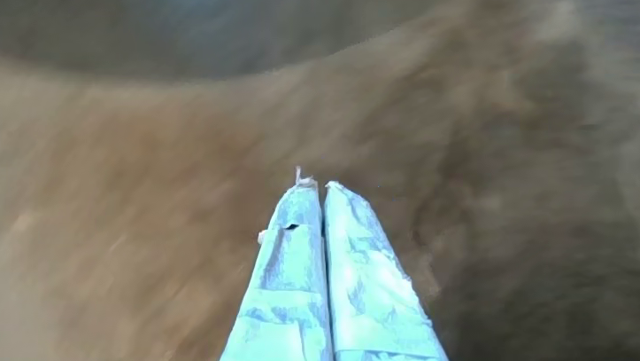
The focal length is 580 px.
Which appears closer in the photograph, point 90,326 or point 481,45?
point 90,326

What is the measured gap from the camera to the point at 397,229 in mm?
599

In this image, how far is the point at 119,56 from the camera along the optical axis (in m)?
0.60

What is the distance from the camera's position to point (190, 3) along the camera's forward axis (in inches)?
23.99

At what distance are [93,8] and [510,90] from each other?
1.454ft

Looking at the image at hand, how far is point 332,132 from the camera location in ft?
1.99

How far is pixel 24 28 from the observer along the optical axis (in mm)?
597

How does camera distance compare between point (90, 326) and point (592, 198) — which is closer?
point (90, 326)

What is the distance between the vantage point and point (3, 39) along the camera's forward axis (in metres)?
0.59

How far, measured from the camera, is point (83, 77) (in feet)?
1.95

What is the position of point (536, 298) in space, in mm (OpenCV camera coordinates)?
(221, 122, 603)

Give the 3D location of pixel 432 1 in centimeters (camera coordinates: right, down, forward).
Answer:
(11.4, -18.3, 62.4)

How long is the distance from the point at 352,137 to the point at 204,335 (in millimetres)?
257

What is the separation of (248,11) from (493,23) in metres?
0.25

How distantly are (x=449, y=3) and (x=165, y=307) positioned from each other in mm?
430

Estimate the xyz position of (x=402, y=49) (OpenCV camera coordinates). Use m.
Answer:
(0.083, -0.134, 0.618)

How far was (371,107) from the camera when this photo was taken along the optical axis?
0.61 metres

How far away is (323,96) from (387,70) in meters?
0.07

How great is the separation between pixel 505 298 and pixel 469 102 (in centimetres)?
20.5

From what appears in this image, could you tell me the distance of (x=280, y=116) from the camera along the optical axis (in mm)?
604
